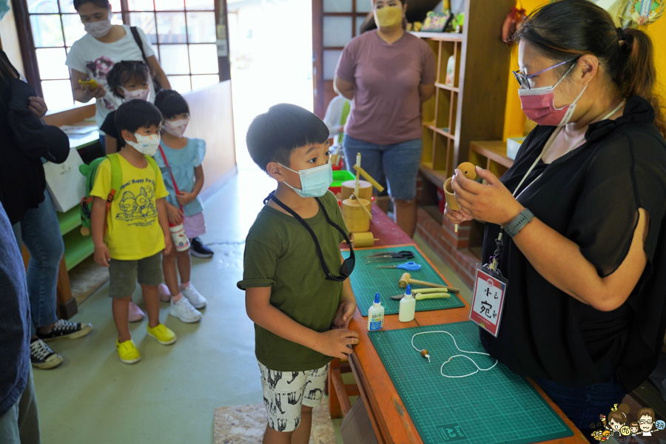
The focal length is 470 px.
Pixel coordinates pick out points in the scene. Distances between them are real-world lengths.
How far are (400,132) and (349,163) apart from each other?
411 millimetres

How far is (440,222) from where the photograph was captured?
3.86m

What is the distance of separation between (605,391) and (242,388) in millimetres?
1529

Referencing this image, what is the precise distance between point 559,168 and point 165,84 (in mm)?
2498

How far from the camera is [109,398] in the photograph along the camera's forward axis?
209 cm

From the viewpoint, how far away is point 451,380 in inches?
46.3

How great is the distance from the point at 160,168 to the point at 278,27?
1158cm

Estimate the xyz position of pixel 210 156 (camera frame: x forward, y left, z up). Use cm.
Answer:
(486, 126, 67)

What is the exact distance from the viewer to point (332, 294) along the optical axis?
1.34m

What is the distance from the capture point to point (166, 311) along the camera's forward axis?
2.79 meters

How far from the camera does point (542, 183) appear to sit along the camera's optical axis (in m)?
1.03

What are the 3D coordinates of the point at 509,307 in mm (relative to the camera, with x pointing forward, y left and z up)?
(1096, -408, -198)

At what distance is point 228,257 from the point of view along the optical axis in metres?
3.50

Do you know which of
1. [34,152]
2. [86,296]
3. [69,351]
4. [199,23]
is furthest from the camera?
[199,23]

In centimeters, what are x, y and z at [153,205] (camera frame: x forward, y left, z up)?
(225, 85, 8)

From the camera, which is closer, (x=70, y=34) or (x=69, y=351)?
(x=69, y=351)

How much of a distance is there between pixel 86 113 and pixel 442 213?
2975 millimetres

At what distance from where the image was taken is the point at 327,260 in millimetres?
1293

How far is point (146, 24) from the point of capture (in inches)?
211

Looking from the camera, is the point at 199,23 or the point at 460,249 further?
the point at 199,23

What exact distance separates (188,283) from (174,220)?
1.66ft

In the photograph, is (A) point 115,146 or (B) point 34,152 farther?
(A) point 115,146

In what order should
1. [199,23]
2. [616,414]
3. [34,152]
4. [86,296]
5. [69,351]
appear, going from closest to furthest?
[616,414]
[34,152]
[69,351]
[86,296]
[199,23]
